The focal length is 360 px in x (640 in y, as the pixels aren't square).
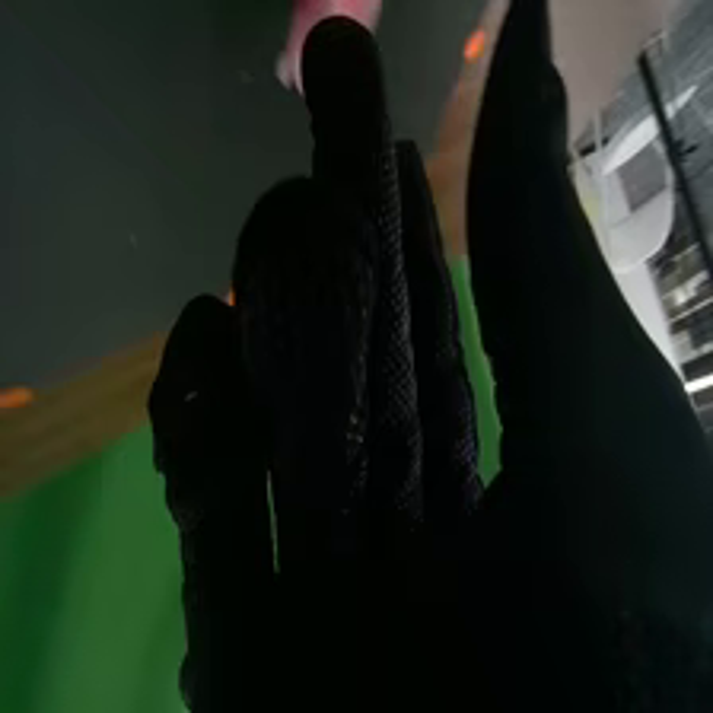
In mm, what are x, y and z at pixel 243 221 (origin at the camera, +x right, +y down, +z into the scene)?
(-73, -47, 223)

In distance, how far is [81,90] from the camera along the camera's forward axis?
0.133 metres

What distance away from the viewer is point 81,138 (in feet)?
0.472

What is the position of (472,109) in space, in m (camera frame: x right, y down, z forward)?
(0.082, -0.100, 0.262)

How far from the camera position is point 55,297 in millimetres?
193

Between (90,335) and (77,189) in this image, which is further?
(90,335)

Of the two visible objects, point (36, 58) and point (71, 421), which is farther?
point (71, 421)

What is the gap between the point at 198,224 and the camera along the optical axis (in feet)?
0.685

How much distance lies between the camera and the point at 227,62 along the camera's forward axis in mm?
153

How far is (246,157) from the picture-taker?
0.192m

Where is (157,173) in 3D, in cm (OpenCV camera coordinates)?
(-9.8, -4.9, 17.2)

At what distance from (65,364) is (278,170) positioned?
0.531ft

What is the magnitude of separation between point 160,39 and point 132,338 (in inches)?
6.15

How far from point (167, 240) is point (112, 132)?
5.7 centimetres

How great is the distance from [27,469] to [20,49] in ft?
0.913

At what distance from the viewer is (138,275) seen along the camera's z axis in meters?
0.212

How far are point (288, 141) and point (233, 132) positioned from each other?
0.032 meters

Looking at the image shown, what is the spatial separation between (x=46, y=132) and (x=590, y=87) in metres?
0.403

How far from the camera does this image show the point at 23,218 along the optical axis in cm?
15.5

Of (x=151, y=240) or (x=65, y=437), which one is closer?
(x=151, y=240)

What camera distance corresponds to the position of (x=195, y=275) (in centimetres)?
23.8

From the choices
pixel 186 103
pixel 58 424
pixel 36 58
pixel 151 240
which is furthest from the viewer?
pixel 58 424

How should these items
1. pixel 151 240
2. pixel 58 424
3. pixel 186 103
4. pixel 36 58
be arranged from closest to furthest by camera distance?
pixel 36 58 → pixel 186 103 → pixel 151 240 → pixel 58 424
